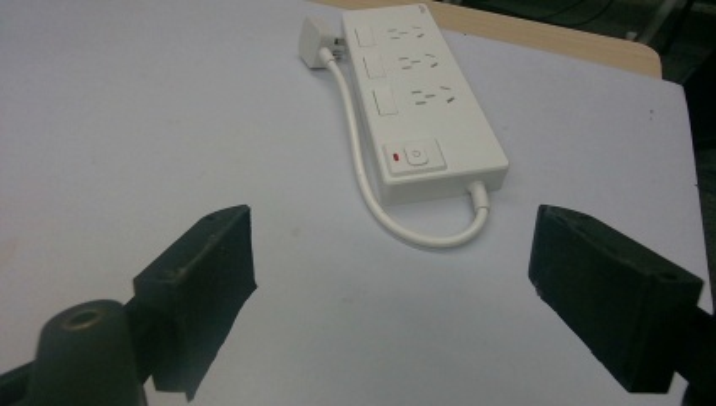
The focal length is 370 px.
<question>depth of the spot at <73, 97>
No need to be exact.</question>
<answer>33 centimeters</answer>
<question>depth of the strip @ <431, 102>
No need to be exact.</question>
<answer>28 centimeters</answer>
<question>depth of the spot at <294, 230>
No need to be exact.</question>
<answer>24 centimeters</answer>
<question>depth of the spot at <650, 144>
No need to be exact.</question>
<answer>29 centimeters</answer>
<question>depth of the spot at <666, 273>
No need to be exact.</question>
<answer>7 centimeters</answer>
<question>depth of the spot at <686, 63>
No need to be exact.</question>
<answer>137 centimeters</answer>
